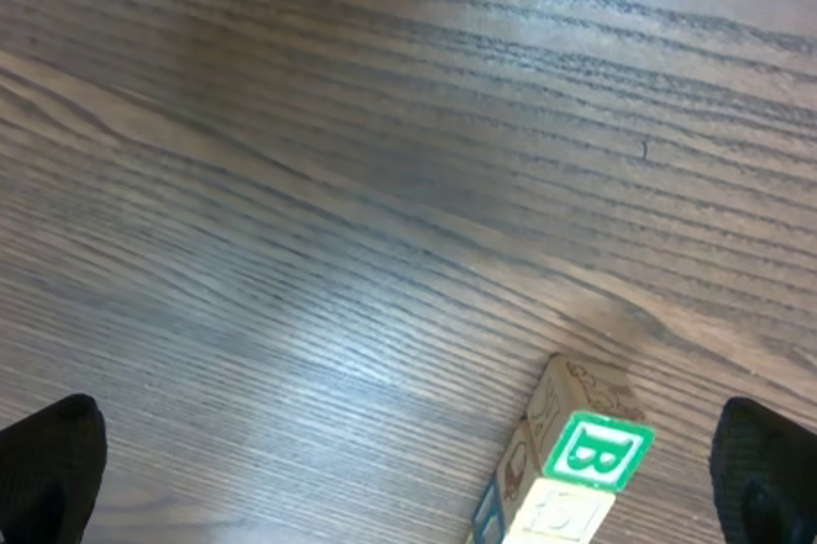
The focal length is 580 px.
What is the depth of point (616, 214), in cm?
18.9
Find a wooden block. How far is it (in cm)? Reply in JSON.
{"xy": [582, 412], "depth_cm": 18.4}
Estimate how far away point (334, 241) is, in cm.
19.4
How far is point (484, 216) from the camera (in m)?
0.190
